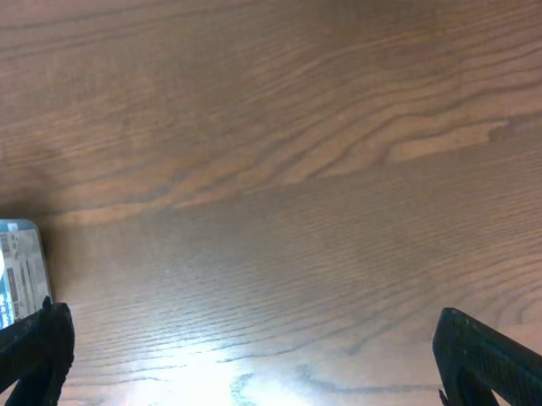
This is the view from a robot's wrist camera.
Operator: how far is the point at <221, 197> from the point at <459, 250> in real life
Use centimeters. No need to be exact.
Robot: 24
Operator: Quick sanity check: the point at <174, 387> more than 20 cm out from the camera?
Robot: Yes.
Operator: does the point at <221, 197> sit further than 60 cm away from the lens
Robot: No.
